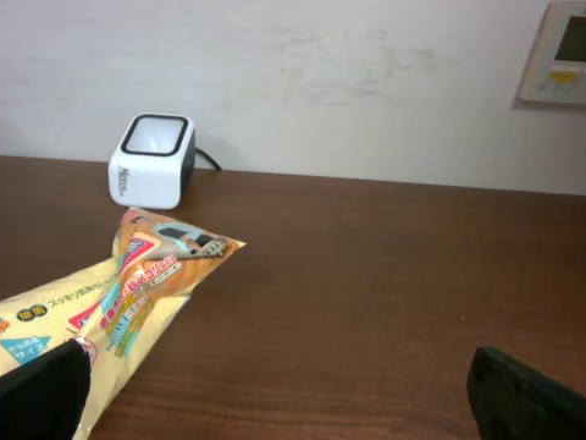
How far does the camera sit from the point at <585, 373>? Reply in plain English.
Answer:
The distance from the camera to the point at <585, 373> is 324 mm.
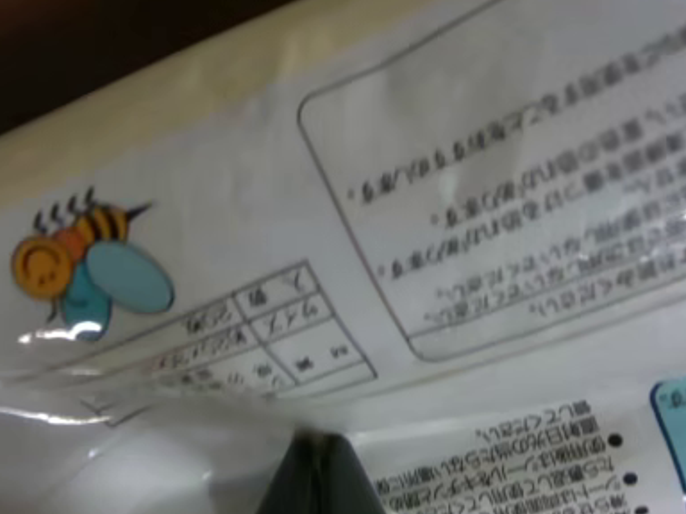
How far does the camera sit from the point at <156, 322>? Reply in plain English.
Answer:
The distance from the camera to the point at <156, 322> is 75 mm.
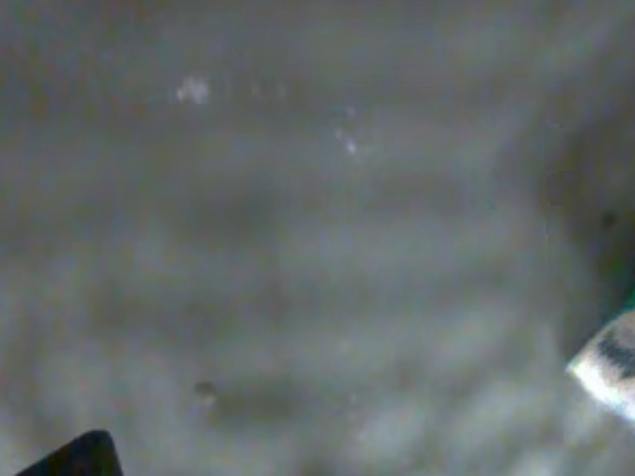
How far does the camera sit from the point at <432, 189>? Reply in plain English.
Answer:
The distance from the camera to the point at <432, 189> is 196 mm.
